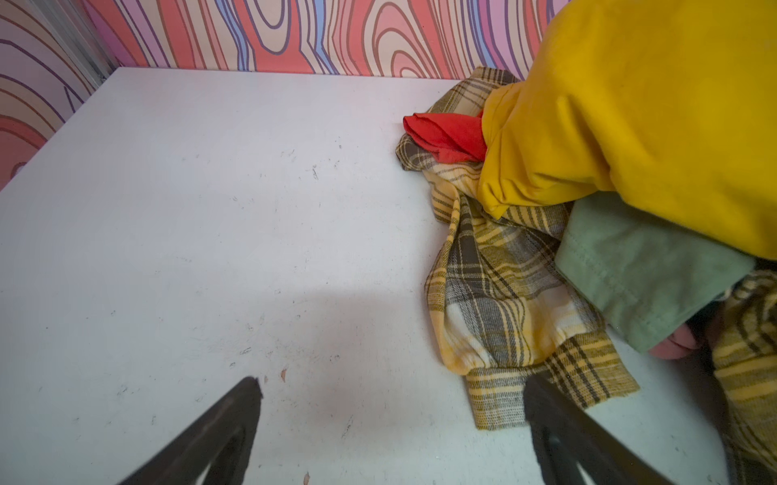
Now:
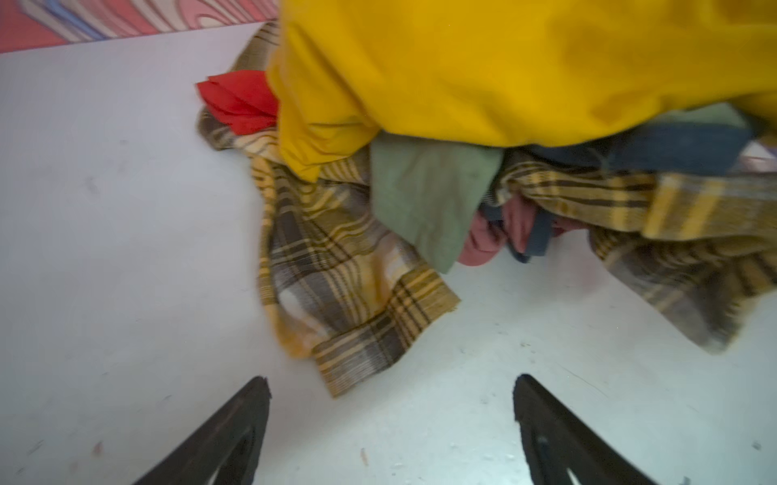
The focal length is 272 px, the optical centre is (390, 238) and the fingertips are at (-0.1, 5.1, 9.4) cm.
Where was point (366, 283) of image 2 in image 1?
[527, 328]
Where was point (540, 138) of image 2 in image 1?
out of view
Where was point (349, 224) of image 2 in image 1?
[514, 266]
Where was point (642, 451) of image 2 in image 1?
out of view
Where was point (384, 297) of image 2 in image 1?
[545, 349]
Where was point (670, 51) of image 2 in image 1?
out of view
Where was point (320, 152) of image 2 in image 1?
[521, 196]
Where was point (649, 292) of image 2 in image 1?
out of view
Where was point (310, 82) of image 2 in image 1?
[557, 141]
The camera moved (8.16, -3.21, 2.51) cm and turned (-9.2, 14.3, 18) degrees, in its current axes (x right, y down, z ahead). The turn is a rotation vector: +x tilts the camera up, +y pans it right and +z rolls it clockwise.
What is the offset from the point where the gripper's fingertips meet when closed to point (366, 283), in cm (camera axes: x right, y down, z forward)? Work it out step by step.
Same point in image 1: (527, 328)
Lens distortion: small
Without the rotation = (527, 328) rotated by (9.2, -14.3, -18) degrees = (460, 245)
Disparity in x = 460 - 366 = 94 px
Pixels from centre = 460 - 390 = 70 px
Depth = (focal length * move right - pixels from centre * move ahead) / disparity = (272 * 8.16 - 70 * 2.51) / 94 = (2219.52 - 175.7) / 94 = 2043.82 / 94 = 21.7 cm
Right of the camera: about -1.9 cm
Down from the camera: about 3.4 cm
Offset = (right, down, depth) - fingertips = (-1.9, 3.4, 21.7) - (-0.1, 5.1, 9.4) = (-1.8, -1.7, 12.3) cm
If I closed now, would that point be between the fingertips? no
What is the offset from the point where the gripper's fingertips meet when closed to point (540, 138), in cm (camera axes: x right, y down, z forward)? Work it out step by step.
Same point in image 1: out of view, so can't triangulate
Estimated depth: about 13.3 cm
Right of the camera: about 7.4 cm
Down from the camera: about -4.6 cm
Offset = (right, down, depth) - fingertips = (7.4, -4.6, 13.3) - (-0.1, 5.1, 9.4) = (7.5, -9.7, 3.9) cm
If I closed now, would that point be between the fingertips? no
